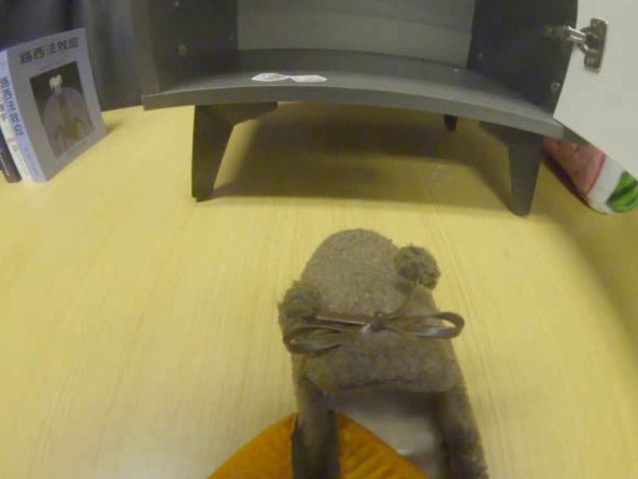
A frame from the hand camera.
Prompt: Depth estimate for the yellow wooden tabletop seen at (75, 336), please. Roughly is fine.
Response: I'd say 20 centimetres.

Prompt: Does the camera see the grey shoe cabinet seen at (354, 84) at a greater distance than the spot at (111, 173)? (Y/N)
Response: N

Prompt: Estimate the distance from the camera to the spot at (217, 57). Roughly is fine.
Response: Approximately 34 centimetres.

